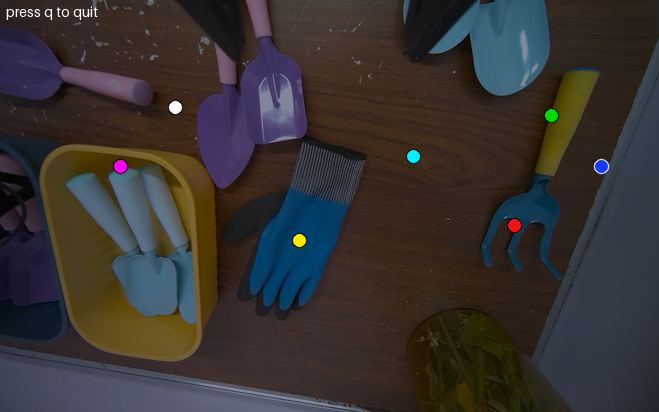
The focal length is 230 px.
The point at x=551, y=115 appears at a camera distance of 25 centimeters.
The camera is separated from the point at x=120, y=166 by 28 centimeters.
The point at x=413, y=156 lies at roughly 28 centimeters from the camera.
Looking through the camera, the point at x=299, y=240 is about 29 centimeters away.
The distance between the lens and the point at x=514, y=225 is 29 centimeters.
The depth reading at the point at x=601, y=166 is 27 centimeters.
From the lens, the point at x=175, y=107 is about 28 centimeters away.
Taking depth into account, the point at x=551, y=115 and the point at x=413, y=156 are 15 centimeters apart.
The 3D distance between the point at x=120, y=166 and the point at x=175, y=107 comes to 10 centimeters.
